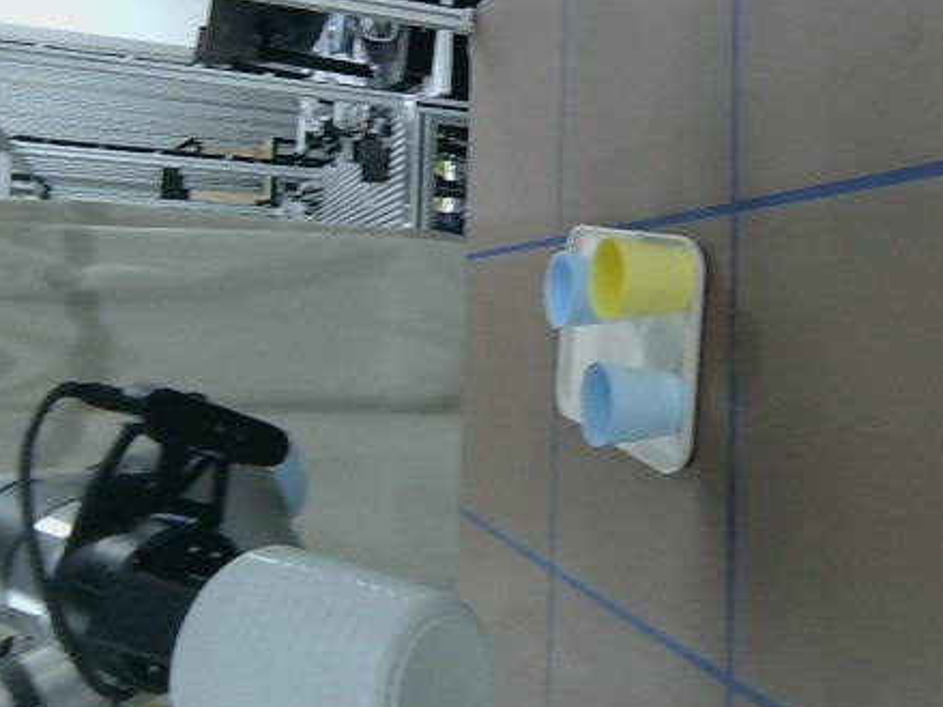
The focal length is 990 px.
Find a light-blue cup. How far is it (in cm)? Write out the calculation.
Pixel: (632, 405)
Endpoints: (583, 405), (684, 405)
Span in the image = 684 − 583 = 101 px
Physical span ≈ 9.3 cm
Depth = focal length × physical span ÷ span in the image = 990 × 9.3 ÷ 101 = 91.2 cm
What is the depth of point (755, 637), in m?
0.79
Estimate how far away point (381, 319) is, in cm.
207.4
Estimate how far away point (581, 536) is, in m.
1.11
